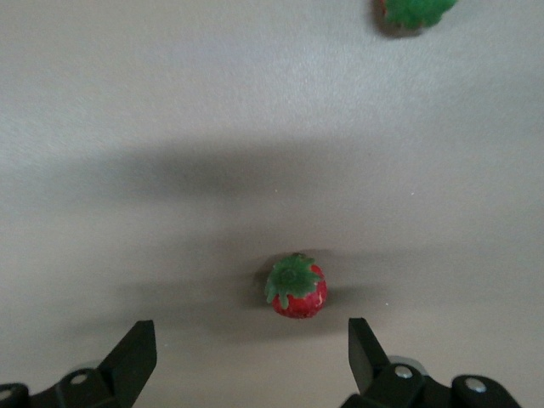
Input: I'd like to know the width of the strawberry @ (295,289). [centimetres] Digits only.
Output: 3.0
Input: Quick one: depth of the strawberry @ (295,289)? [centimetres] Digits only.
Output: 15.9
